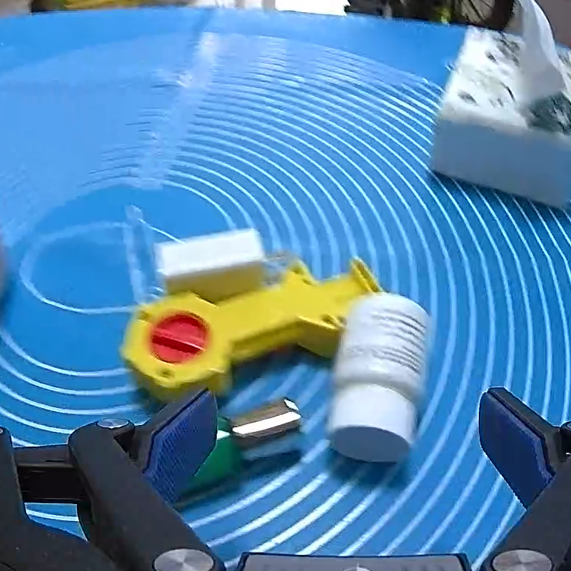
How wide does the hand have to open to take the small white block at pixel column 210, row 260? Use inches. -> ~1.2 inches
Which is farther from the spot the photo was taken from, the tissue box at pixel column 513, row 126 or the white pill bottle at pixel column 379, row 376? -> the tissue box
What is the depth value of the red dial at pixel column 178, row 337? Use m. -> ~0.223 meters
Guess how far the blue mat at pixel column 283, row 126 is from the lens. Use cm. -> ~37.3 centimeters
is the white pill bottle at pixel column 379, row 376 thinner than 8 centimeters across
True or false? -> true
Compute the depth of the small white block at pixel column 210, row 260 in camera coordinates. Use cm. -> ~23.9 centimeters
